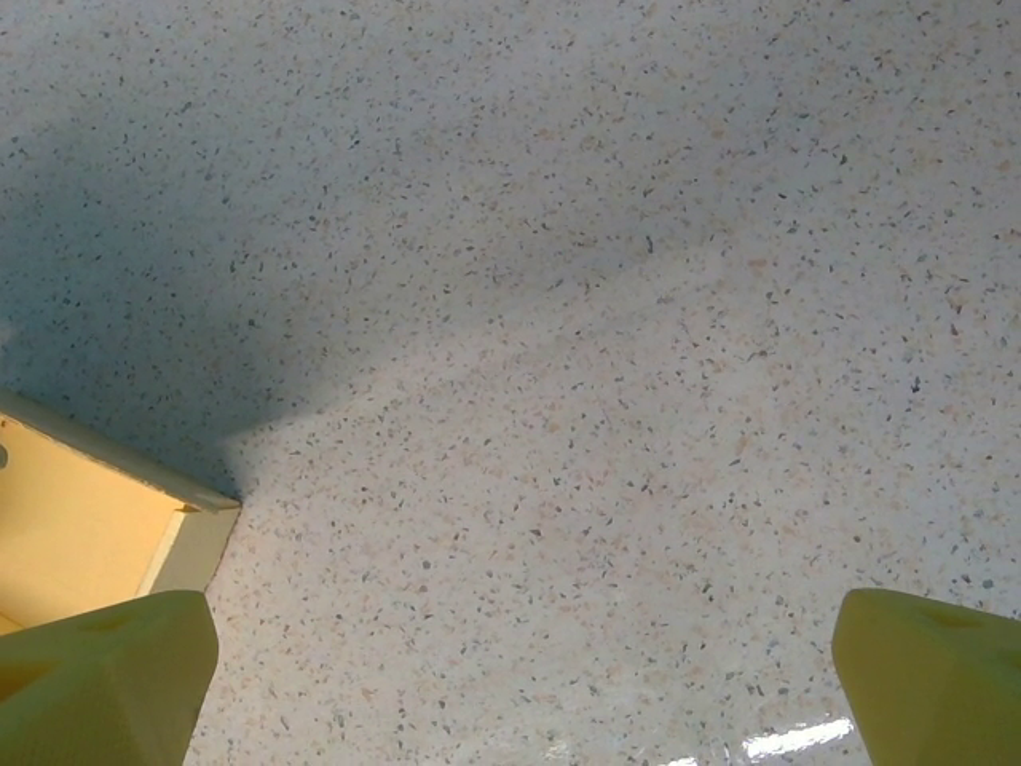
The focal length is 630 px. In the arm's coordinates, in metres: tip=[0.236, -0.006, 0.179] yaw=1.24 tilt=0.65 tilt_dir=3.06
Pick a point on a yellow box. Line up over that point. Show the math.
Yellow box: at (104, 527)
Where the gripper would land: (597, 541)
Error right in the picture ≈ -0.239 m
Error up in the picture ≈ 0.004 m
Picture right, in the arm's axes = (cos(yaw), sin(yaw)) = (cos(1.24), sin(1.24)) = (0.325, 0.946)
Picture up, in the arm's axes = (-sin(yaw), cos(yaw)) = (-0.946, 0.325)
Move = error right × picture right + error up × picture up = -0.239 × (0.325, 0.946) + 0.004 × (-0.946, 0.325) = (-0.081, -0.225) m
Target = tip + move = (0.236, -0.006) + (-0.081, -0.225) = (0.155, -0.231) m
Length of the move = √((-0.081)² + (-0.225)²) = 0.239 m
Already lined up (within 0.02 m)? 0.239 ≥ 0.02, so no
